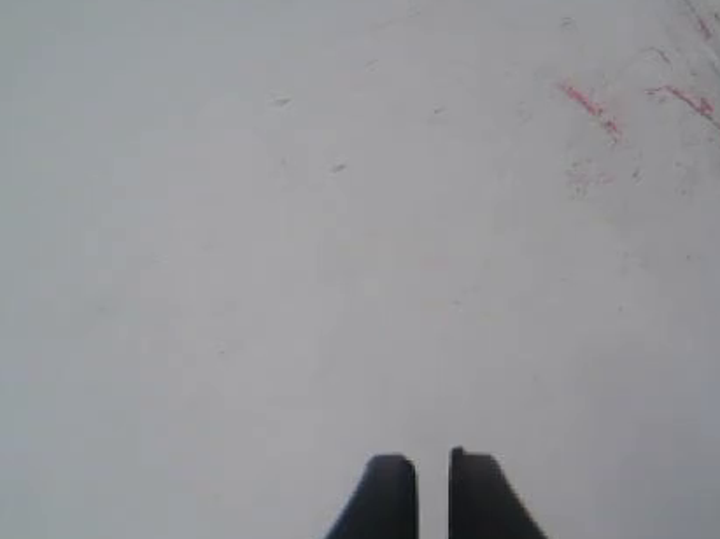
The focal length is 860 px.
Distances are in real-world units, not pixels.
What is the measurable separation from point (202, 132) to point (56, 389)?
5.28 inches

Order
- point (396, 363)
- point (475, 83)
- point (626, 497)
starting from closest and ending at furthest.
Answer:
point (626, 497)
point (396, 363)
point (475, 83)

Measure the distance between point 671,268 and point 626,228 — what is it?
0.081ft

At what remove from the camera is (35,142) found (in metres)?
0.43

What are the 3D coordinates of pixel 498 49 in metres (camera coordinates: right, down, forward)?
(0.064, -0.101, 0.396)

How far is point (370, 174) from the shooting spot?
377 millimetres

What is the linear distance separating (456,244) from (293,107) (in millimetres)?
112

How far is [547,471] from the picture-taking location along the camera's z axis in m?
0.29

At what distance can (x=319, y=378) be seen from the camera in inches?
13.14

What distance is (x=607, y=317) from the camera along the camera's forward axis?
1.041 ft

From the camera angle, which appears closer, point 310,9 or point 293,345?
point 293,345

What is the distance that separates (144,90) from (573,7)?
21.1cm

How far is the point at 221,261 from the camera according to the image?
1.226ft

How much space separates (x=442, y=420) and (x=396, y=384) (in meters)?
0.02

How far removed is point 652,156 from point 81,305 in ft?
0.81

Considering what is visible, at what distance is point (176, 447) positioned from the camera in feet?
1.10

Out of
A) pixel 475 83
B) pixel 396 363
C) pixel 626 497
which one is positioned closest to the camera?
pixel 626 497

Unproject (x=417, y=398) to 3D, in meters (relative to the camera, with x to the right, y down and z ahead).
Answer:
(0.022, 0.048, 0.319)

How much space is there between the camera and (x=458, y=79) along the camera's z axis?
0.39m

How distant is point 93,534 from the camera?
12.78 inches

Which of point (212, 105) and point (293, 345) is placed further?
point (212, 105)

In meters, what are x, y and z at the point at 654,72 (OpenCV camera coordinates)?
(0.127, -0.085, 0.369)

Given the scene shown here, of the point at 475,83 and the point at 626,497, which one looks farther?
the point at 475,83
